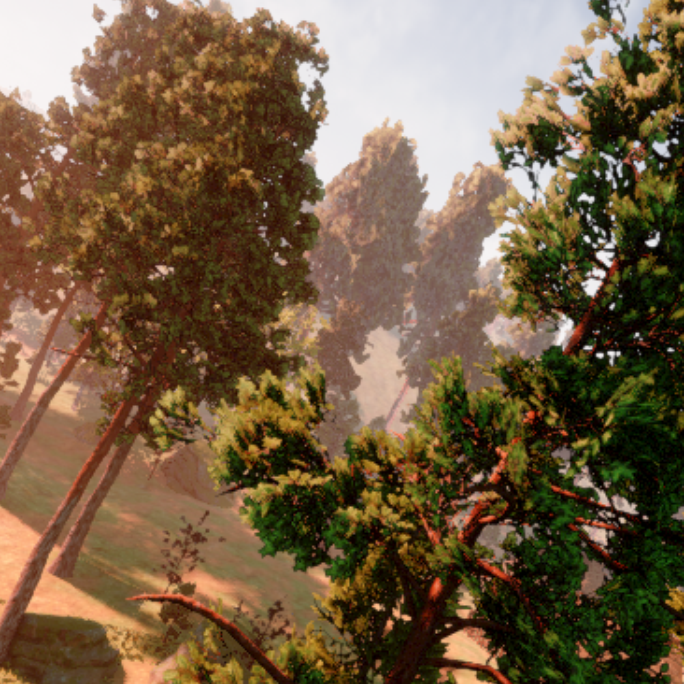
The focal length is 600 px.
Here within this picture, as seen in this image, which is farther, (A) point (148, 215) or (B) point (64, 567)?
(B) point (64, 567)

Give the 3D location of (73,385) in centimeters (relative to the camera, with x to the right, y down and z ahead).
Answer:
(-3383, 601, 8261)

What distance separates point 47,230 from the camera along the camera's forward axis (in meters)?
40.5

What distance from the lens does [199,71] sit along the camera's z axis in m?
36.9

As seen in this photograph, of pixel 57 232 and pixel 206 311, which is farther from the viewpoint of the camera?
pixel 57 232

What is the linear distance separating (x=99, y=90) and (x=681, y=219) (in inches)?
2346

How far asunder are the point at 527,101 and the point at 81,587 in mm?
38382

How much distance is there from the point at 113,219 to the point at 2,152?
3139cm

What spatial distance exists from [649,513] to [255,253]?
23.0 metres

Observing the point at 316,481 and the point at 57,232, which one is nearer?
the point at 316,481

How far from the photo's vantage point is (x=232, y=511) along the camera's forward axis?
2552 inches

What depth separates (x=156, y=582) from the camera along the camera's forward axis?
4146 cm

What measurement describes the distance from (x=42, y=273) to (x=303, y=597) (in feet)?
133

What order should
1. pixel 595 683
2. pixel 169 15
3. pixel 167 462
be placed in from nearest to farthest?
pixel 595 683
pixel 169 15
pixel 167 462

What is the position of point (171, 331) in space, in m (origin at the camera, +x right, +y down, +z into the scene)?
(-6.97, -0.33, 26.49)

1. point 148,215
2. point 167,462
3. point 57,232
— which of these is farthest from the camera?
point 167,462

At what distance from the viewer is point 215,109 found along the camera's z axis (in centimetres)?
3460

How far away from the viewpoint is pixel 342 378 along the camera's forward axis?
80260 millimetres

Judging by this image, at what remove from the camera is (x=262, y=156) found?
27999 millimetres

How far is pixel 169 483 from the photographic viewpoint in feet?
210

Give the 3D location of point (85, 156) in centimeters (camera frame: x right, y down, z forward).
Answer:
(-1534, -1122, 3999)

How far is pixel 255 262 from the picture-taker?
1102 inches

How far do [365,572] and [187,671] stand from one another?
701cm
